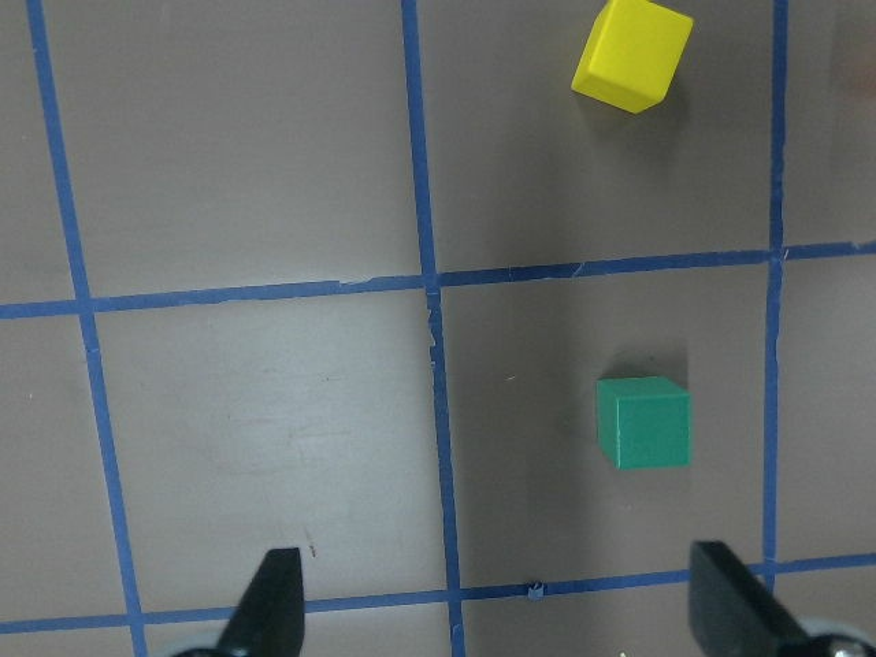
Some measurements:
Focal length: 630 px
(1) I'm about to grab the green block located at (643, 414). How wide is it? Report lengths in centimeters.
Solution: Approx. 6.0 centimeters
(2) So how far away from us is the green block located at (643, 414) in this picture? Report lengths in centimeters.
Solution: Approx. 41.1 centimeters
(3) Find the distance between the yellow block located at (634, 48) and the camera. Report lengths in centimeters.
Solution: Approx. 37.3 centimeters
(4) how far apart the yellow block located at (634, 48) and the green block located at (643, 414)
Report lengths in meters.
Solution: Approx. 0.224 meters
